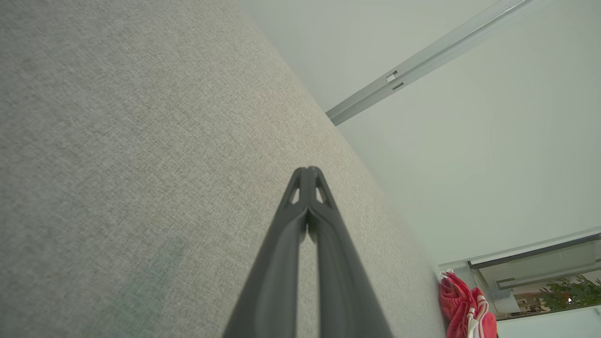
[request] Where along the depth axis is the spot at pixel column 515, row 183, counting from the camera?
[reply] 81.2cm
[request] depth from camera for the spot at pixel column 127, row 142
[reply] 13.9cm
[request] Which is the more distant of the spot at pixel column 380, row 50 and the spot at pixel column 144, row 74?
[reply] the spot at pixel column 380, row 50
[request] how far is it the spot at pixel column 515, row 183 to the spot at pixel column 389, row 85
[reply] 61.4cm
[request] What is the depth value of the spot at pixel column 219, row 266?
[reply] 15.3cm
